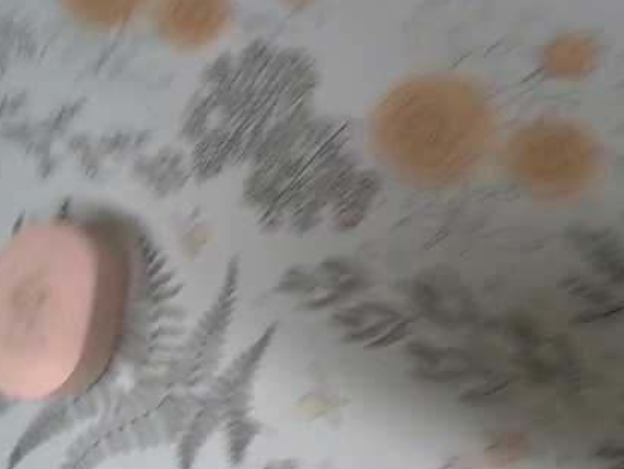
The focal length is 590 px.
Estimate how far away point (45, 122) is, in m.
0.23
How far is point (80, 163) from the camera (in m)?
0.23
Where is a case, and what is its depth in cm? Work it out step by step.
Position in the image: (53, 309)
Opposite edges: (38, 400), (65, 225)
Apparent span = sqrt((65 - 38)**2 + (400 - 225)**2) = 177 px
Physical span ~ 5.8 cm
Depth = focal length * physical span / apparent span = 590 * 5.8 / 177 = 19.3 cm
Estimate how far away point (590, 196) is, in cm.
19.6
